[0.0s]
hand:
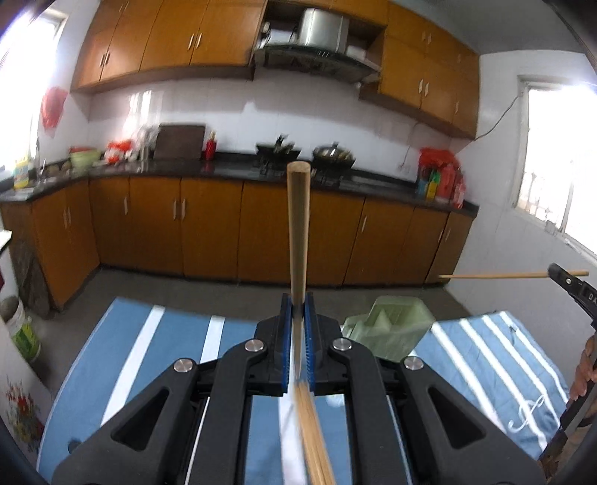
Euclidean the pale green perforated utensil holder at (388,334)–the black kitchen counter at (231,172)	1.3 meters
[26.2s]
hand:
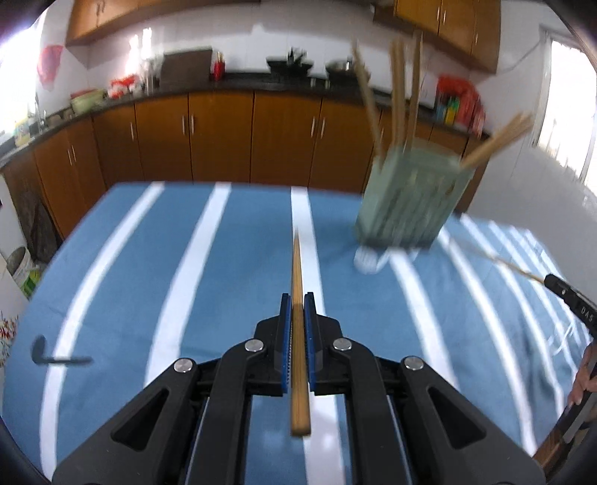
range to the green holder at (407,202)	0.3 meters
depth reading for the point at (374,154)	1.4 meters
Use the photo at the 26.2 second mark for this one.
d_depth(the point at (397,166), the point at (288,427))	0.1 meters
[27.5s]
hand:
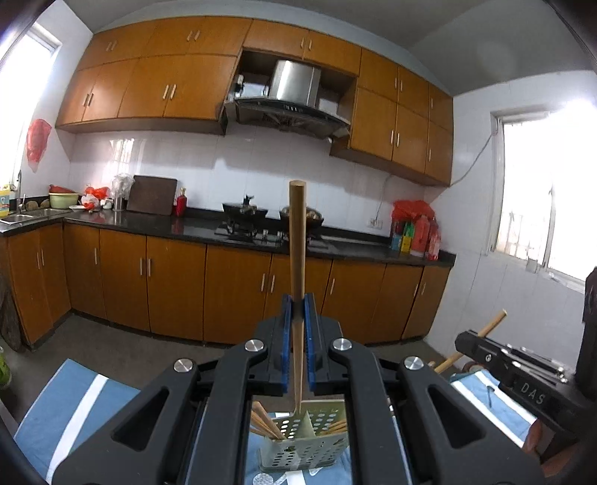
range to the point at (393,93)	1.5 meters
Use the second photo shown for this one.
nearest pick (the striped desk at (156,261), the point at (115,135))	the striped desk at (156,261)
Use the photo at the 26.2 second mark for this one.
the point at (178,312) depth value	0.2 meters
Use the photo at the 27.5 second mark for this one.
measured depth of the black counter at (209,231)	1.4 meters
